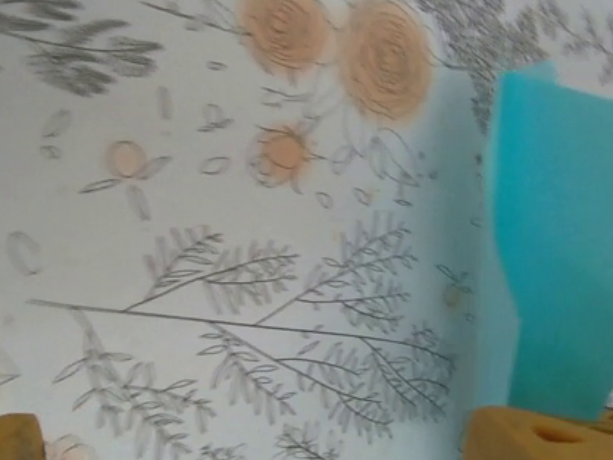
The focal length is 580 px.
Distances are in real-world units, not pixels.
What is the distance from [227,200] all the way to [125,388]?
2.26 inches

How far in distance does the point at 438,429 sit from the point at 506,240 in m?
0.07

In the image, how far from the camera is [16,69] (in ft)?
0.41

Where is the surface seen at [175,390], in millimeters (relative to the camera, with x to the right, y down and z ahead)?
(-36, 44, 155)

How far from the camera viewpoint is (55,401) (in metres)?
0.14

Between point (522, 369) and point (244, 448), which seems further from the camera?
point (522, 369)

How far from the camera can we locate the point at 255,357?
0.17 metres

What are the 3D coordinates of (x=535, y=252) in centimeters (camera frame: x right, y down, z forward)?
(7.6, 0.7, 20.3)

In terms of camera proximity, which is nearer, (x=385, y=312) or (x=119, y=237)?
(x=119, y=237)

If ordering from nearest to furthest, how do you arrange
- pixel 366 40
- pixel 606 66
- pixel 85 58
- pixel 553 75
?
pixel 85 58, pixel 366 40, pixel 553 75, pixel 606 66

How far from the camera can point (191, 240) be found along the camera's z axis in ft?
0.51

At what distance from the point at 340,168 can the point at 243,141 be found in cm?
3.7

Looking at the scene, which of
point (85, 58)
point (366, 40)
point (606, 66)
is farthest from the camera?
point (606, 66)

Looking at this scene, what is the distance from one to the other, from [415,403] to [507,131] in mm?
101

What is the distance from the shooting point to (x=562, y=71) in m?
0.26

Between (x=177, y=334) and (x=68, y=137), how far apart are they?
0.194 feet

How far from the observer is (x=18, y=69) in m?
0.13

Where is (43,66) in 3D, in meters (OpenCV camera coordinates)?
(-0.062, -0.039, 0.130)

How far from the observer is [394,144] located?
201mm

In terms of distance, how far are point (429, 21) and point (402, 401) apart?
13.5 centimetres

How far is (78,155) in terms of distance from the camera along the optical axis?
0.447 ft

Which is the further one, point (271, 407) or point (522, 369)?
point (522, 369)

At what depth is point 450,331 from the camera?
0.22 m
